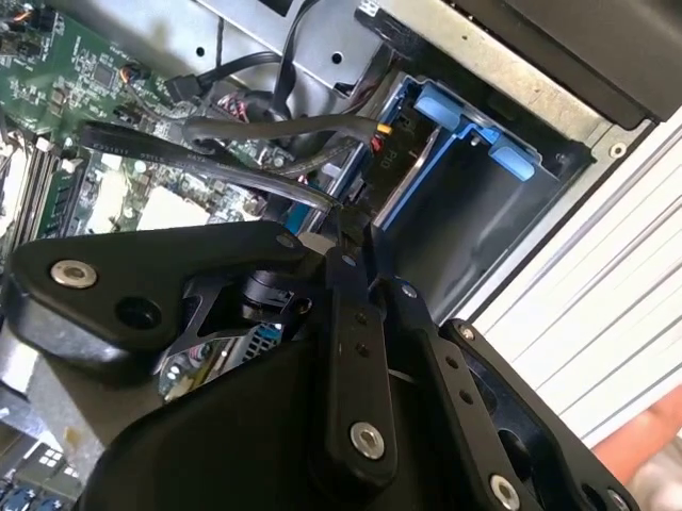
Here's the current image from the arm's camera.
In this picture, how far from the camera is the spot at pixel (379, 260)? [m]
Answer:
0.134
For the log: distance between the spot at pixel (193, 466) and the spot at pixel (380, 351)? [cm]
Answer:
4.1
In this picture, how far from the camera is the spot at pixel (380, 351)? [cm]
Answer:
8.6
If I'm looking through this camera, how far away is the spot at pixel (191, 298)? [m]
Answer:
0.090
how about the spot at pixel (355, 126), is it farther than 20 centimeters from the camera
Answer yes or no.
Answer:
no
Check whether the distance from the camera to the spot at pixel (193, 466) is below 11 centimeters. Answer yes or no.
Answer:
yes
